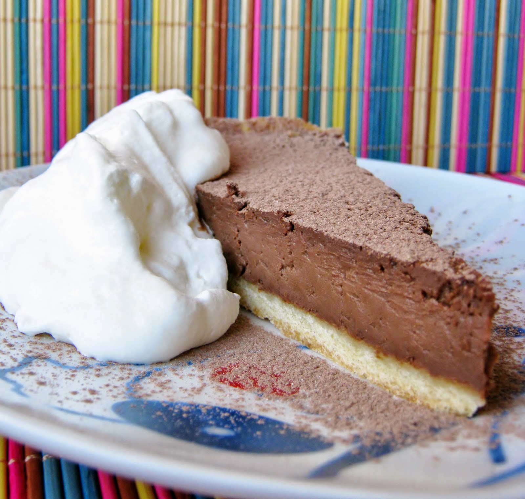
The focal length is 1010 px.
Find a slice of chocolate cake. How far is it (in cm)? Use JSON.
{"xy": [348, 265], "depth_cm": 25.2}
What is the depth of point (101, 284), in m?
0.25
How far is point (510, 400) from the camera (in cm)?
23.2
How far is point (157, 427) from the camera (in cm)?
21.7
